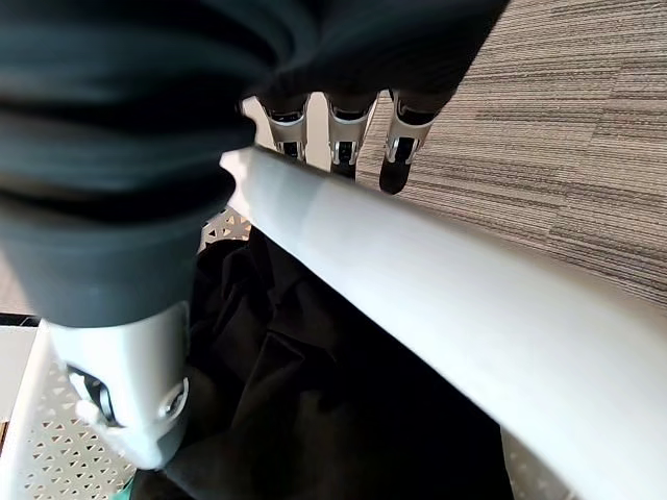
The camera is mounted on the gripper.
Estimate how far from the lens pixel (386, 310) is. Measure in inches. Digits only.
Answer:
3.1
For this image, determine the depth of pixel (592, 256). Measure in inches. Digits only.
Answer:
19.4
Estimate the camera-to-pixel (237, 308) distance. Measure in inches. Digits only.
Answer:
6.3
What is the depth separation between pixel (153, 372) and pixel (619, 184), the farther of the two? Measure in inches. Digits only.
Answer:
16.3
